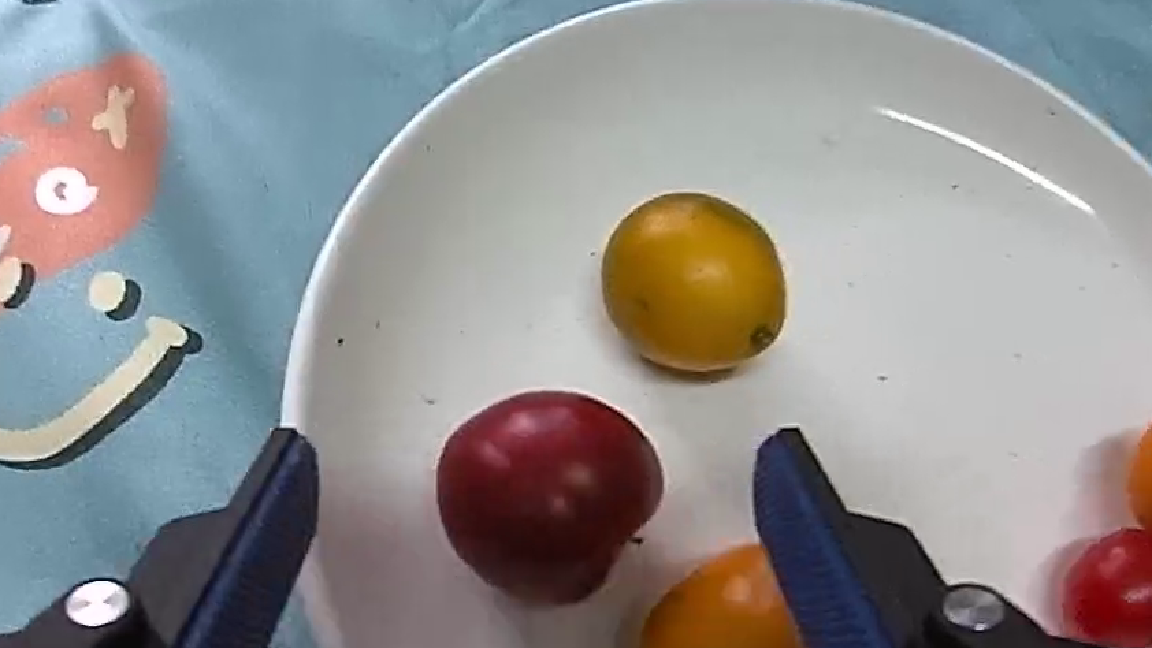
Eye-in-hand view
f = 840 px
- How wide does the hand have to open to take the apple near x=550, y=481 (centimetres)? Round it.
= 3
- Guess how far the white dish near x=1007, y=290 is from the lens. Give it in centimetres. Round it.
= 21
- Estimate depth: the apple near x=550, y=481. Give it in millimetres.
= 129
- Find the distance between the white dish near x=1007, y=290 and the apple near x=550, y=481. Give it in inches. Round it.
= 6
